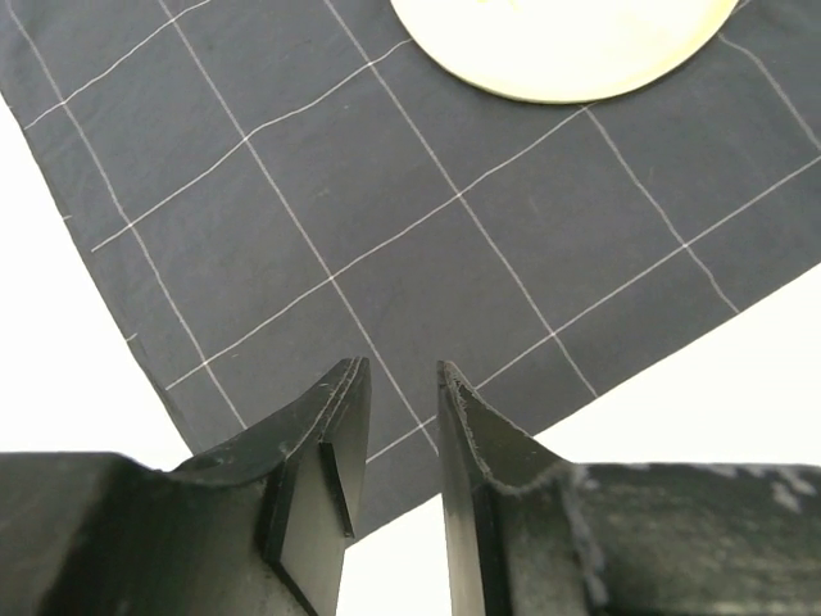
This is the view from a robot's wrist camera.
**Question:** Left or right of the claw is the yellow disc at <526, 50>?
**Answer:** right

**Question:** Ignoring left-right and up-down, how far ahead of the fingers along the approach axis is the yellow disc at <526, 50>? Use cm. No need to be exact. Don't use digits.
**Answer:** twenty-two centimetres

